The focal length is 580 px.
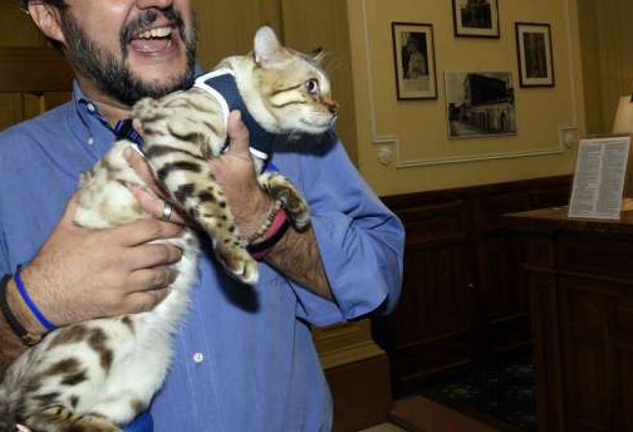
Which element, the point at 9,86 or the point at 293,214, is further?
the point at 9,86

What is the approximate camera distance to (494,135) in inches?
186

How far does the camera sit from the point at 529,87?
491cm

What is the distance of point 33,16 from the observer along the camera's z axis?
1.30 m

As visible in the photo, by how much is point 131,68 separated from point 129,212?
1.02 feet

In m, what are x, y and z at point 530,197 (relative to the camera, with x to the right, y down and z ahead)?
(1.71, -0.15, 4.84)

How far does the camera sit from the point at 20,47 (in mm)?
5063

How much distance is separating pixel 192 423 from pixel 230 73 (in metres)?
0.71

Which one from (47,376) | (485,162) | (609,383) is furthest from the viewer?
(485,162)

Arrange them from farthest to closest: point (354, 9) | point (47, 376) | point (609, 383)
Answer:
point (354, 9) → point (609, 383) → point (47, 376)

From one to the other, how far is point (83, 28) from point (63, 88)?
4685 millimetres

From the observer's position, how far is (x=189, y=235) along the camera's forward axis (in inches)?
45.2

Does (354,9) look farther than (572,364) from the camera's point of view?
Yes

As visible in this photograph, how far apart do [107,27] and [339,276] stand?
0.69 metres

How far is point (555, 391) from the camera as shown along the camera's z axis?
2823 mm

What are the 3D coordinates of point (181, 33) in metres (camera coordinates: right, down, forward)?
(-0.28, -0.38, 1.19)

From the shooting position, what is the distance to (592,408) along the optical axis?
271 centimetres

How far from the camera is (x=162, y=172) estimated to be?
1031 mm

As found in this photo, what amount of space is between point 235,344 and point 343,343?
2612mm

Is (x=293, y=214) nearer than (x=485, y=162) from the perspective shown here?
Yes

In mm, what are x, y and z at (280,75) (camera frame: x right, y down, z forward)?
(-85, -327, 1344)

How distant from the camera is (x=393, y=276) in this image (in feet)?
4.24

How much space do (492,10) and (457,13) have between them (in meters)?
0.38
